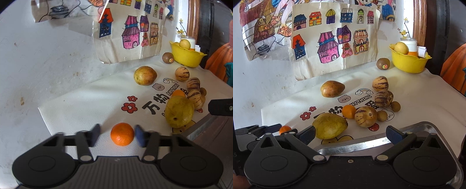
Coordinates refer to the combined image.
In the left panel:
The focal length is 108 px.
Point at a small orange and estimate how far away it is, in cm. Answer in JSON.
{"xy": [122, 134], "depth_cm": 13.8}
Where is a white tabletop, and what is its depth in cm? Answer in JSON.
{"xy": [81, 105], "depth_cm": 21.2}
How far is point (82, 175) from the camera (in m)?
0.043
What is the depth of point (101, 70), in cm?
29.1
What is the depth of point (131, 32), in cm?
28.4
